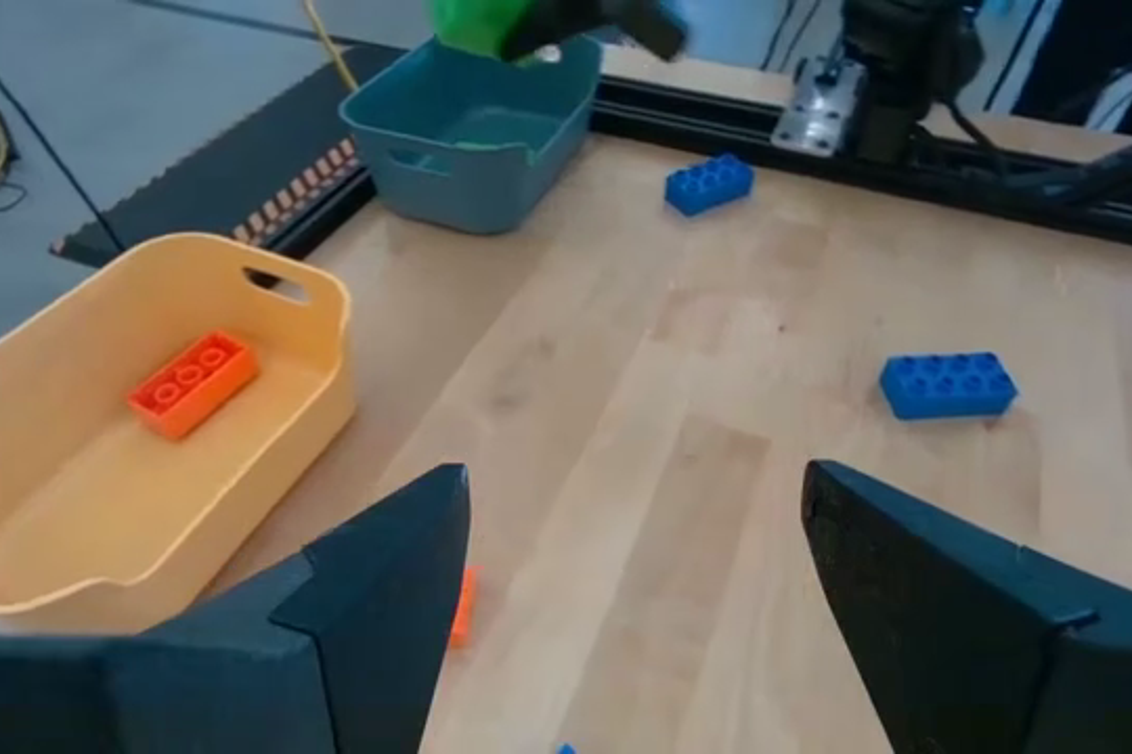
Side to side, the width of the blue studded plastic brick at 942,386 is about 3.5 centimetres.
